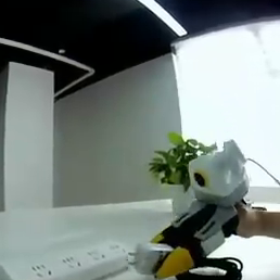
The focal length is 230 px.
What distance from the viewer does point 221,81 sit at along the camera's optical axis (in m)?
2.377

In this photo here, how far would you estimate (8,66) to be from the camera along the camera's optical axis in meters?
2.589

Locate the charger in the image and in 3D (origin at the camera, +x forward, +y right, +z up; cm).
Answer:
(143, 258), at (25.2, 1.1, -14.0)

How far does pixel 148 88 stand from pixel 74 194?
1923 millimetres

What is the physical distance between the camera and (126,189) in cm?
282.5

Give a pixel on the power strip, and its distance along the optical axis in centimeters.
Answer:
[61, 270], 21.9 centimeters

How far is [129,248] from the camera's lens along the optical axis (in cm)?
41.6

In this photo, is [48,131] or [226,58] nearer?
[226,58]

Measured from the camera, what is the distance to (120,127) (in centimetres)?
304.4

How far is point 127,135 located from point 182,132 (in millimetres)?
757

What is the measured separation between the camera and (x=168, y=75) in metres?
2.749

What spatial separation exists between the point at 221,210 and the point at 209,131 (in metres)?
2.216

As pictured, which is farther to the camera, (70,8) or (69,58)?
(69,58)

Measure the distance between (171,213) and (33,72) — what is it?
2781 mm

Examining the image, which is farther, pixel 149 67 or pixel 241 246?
pixel 149 67

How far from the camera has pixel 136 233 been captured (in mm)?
550

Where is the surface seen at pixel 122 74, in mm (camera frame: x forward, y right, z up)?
(3153, -204, 922)

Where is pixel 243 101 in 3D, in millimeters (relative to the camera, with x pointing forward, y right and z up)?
(2215, 1098, 442)

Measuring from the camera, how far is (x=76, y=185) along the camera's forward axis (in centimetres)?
335.0
